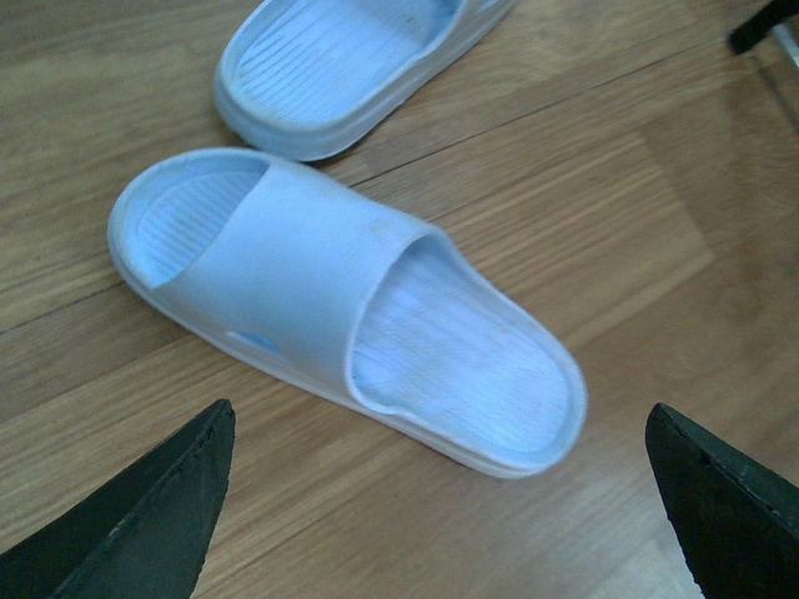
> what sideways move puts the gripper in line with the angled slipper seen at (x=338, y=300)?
3.0 cm to the left.
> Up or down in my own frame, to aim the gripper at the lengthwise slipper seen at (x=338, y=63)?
Up.
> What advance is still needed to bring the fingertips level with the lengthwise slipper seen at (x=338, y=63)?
21.3 cm.
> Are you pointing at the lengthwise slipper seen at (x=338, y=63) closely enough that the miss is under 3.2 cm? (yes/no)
No.
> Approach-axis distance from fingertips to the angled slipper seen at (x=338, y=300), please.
8.2 cm.
